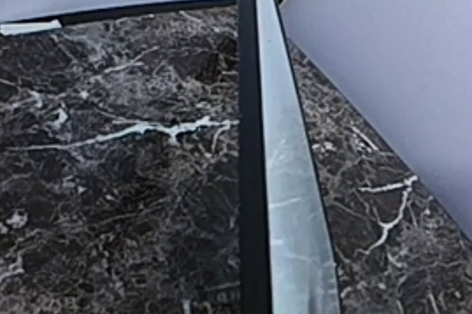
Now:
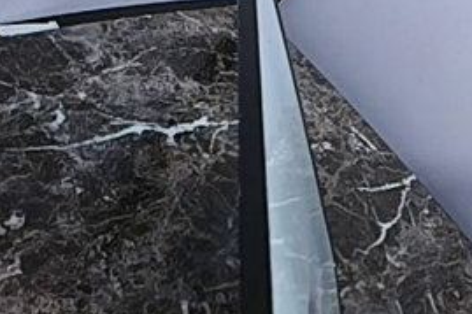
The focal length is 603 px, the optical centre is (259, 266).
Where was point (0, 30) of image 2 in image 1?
[3, 29]
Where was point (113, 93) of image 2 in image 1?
[115, 93]
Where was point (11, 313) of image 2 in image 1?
[13, 311]
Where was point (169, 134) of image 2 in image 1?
[171, 133]
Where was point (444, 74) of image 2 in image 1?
[446, 75]
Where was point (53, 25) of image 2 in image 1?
[55, 24]
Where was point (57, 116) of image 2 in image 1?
[59, 115]
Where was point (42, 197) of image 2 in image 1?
[45, 196]
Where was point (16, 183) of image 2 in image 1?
[18, 182]
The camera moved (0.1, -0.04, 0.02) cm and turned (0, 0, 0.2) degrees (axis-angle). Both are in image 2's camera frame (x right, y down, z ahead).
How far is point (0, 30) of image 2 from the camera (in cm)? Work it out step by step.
In image 1: (3, 29)
Lens distortion: too large to triangulate
Depth by eye ≈ 45.6 cm
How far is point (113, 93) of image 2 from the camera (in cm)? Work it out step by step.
In image 1: (115, 93)
Lens distortion: too large to triangulate
Depth by eye ≈ 48.3 cm
